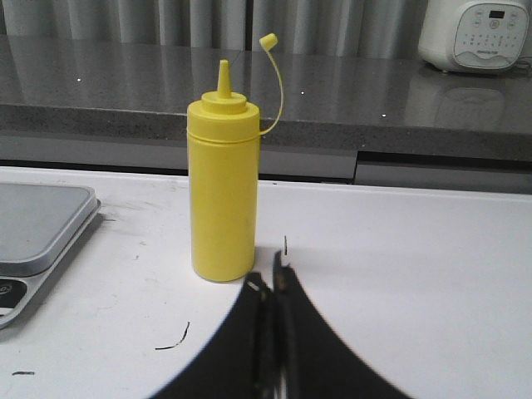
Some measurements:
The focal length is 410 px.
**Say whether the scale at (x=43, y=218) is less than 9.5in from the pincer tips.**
Nope.

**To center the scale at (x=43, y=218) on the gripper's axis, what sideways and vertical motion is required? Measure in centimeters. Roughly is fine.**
Left: 23cm; down: 10cm.

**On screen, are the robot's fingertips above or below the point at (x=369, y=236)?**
Below.

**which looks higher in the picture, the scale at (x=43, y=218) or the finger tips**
The scale at (x=43, y=218).

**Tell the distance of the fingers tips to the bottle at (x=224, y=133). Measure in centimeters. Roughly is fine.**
22cm.

